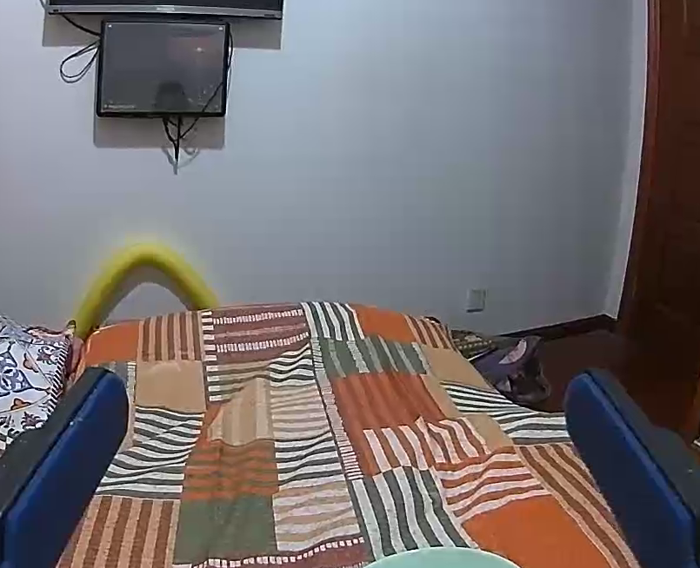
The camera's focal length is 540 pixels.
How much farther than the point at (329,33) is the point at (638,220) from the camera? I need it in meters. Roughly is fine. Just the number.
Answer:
0.6
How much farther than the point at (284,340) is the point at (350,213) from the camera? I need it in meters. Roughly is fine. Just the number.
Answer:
0.9
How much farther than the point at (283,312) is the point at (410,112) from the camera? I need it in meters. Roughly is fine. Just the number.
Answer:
0.7
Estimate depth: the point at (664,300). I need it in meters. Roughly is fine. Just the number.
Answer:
2.1
